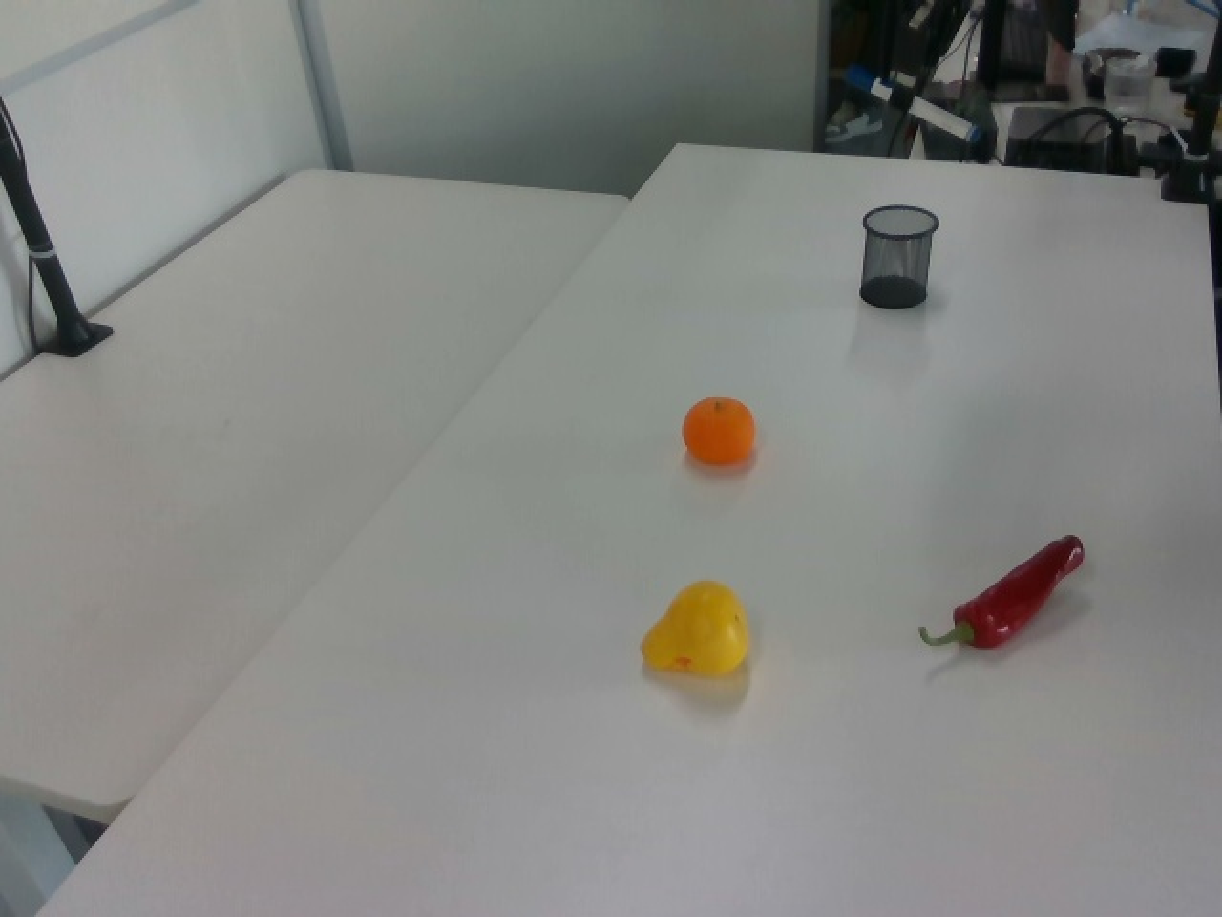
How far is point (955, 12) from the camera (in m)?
1.043
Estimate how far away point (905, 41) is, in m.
1.041
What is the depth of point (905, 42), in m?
1.043
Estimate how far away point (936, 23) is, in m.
1.043
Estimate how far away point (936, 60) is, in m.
1.100
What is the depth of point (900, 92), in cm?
110.4
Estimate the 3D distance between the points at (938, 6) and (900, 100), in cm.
10.1
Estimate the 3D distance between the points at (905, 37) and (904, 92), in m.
0.073
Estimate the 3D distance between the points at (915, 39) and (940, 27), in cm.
3.8
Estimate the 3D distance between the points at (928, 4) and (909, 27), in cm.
2.9
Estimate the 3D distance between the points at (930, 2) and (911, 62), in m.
0.055
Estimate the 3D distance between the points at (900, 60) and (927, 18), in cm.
4.8
